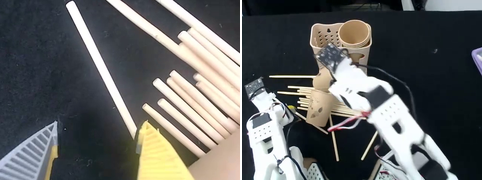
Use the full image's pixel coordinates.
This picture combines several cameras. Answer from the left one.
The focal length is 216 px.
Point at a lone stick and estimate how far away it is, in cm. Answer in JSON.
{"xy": [100, 68], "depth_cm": 14.4}
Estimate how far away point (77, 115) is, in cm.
14.6
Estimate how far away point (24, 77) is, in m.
0.14
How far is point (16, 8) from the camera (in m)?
0.14
